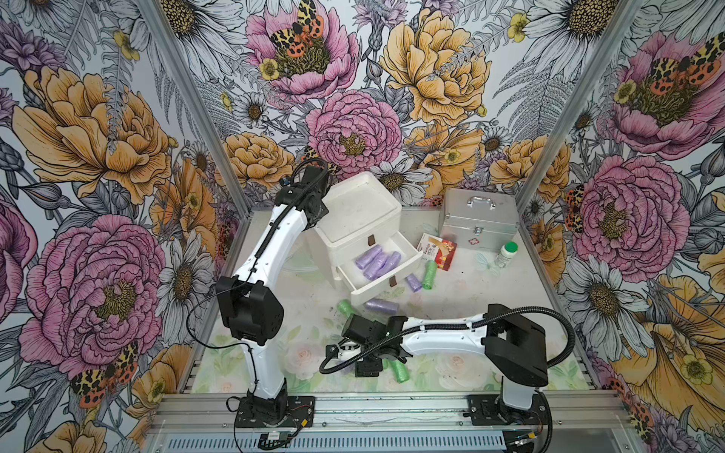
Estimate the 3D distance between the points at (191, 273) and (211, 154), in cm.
42.2
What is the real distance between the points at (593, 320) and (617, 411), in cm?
23.7
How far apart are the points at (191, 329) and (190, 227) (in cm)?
32.3
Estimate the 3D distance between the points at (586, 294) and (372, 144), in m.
0.856
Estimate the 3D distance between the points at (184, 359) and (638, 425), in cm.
125.7
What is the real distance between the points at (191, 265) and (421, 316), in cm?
75.2
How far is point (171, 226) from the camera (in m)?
0.818
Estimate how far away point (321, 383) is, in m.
0.801
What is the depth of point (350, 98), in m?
0.921
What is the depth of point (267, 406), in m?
0.643
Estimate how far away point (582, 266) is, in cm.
91.2
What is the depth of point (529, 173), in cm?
115.0
